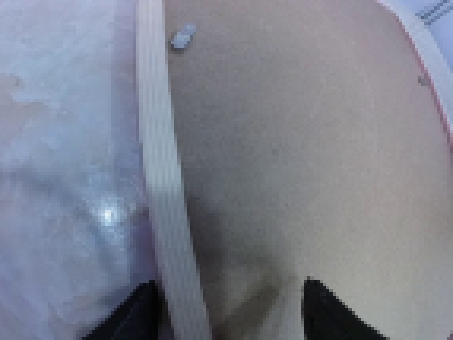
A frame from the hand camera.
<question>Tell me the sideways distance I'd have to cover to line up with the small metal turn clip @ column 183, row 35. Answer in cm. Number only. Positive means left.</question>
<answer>2.5</answer>
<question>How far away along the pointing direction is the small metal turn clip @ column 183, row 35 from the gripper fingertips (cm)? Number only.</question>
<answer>8.2</answer>
